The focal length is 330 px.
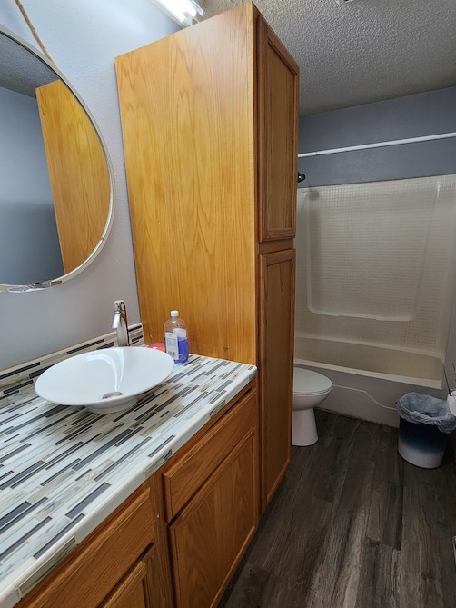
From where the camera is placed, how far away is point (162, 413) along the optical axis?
963 millimetres

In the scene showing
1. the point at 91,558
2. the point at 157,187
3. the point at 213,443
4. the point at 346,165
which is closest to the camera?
the point at 91,558

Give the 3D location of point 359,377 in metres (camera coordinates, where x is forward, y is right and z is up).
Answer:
(2.34, 0.95, -0.53)

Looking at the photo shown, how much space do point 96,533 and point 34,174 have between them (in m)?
1.05

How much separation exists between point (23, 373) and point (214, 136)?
104cm

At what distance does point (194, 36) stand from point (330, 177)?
173 centimetres

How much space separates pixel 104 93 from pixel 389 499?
2315mm

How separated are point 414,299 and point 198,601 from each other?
2.29 meters

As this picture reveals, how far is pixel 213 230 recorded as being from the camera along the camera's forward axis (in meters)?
1.26

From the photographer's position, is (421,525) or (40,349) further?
(421,525)

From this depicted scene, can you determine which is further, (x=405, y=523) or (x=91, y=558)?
(x=405, y=523)

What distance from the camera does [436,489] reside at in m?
1.74

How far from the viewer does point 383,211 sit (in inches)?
97.0

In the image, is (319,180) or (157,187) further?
(319,180)

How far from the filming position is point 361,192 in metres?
2.50

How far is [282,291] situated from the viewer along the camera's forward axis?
1.50m

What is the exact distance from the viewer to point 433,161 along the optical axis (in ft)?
7.51

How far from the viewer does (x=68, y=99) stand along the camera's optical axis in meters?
1.16

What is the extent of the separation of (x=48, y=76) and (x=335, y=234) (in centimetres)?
214

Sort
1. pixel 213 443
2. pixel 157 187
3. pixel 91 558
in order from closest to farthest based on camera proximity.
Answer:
pixel 91 558 → pixel 213 443 → pixel 157 187

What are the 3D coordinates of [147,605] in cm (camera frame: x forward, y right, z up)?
(79, -20, -74)

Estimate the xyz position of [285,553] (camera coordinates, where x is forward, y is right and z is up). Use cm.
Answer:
(144, 26, -111)

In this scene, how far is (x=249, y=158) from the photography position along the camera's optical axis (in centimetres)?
113
